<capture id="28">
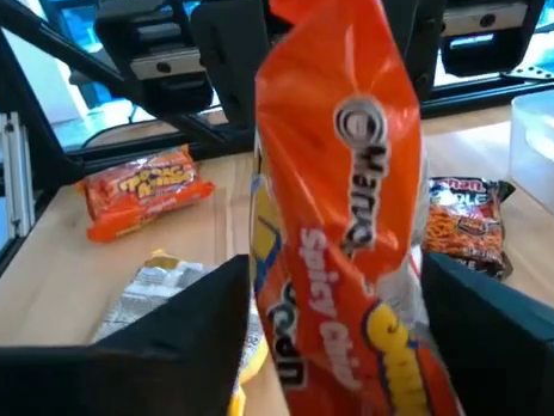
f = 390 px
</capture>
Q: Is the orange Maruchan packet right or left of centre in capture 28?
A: Left
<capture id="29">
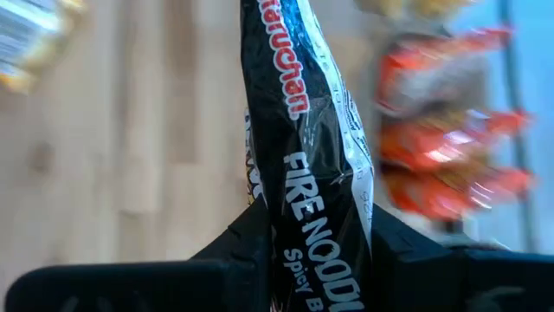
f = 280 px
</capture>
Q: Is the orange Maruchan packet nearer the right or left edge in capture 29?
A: Right
